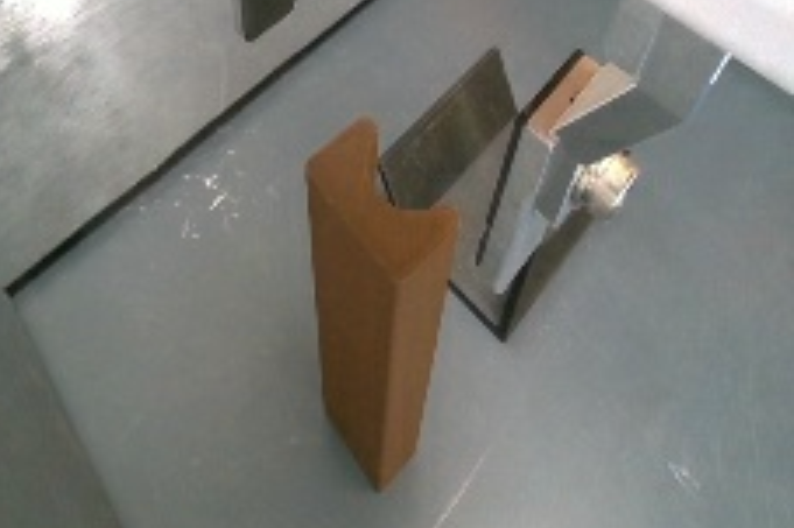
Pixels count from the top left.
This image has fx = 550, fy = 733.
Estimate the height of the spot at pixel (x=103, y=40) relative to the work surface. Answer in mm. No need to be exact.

60

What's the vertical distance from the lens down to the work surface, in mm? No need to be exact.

288

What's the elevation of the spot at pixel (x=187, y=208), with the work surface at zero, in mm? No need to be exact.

0

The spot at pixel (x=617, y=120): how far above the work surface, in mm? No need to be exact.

220

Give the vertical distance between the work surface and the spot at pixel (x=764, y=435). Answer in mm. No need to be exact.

0

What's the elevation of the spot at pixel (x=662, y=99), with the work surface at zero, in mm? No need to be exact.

227

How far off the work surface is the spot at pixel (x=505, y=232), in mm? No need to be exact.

189

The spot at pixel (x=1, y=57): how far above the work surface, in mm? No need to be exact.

73

